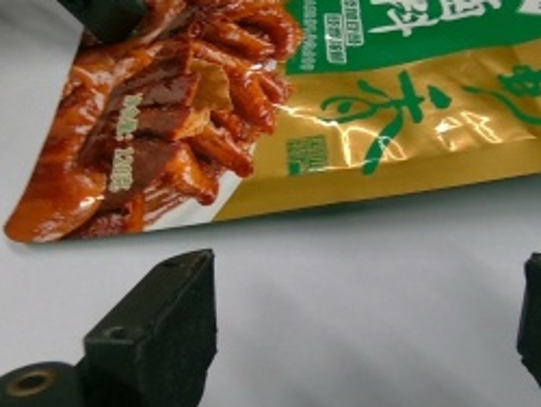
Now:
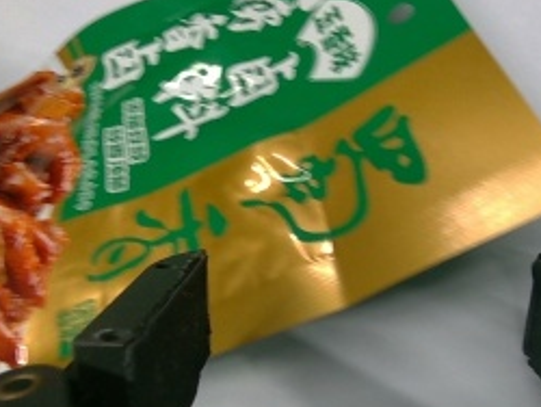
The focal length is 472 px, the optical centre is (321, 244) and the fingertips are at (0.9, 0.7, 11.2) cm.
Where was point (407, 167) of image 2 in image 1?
out of view
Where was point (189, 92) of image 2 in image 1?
[401, 1]
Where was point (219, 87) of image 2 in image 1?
[429, 3]
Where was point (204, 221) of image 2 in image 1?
[426, 97]
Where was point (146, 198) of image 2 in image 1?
[365, 72]
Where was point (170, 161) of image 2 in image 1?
[384, 49]
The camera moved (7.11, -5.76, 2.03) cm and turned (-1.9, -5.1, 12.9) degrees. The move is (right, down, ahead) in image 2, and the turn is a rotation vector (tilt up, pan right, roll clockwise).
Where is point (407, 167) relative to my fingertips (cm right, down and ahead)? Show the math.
In image 1: out of view, so can't triangulate
Depth ≈ 12.2 cm
Right of the camera = (x - centre x) · depth / focal length = (407 - 321) · 12.2 / 472 = 2.2 cm
Down from the camera = (y - centre y) · depth / focal length = (167 - 244) · 12.2 / 472 = -2.0 cm
Offset = (right, down, depth) - fingertips = (2.2, -2.0, 12.2) - (0.9, 0.7, 11.2) = (1.3, -2.7, 1.0) cm
Would the fingertips close on that exact spot? no
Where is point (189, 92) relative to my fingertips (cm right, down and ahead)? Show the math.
In image 1: (401, 1)
Lens distortion: small
Without the rotation = (401, 1) rotated by (1.9, 5.1, -12.9) degrees = (386, -40)
Disparity in x = 386 - 189 = 197 px
Pixels from centre = 386 - 321 = 65 px
Depth = (focal length · move right - pixels from centre · move ahead) / disparity = (472 · 7.11 - 65 · 2.03) / 197 = (3355.92 - 131.95) / 197 = 3223.97 / 197 = 16.4 cm
Right of the camera = (x - centre x) · depth / focal length = (189 - 321) · 16.4 / 472 = -4.6 cm
Down from the camera = (y - centre y) · depth / focal length = (92 - 244) · 16.4 / 472 = -5.3 cm
Offset = (right, down, depth) - fingertips = (-4.6, -5.3, 16.4) - (0.9, 0.7, 11.2) = (-5.5, -6.0, 5.2) cm
Would the fingertips close on that exact spot? no
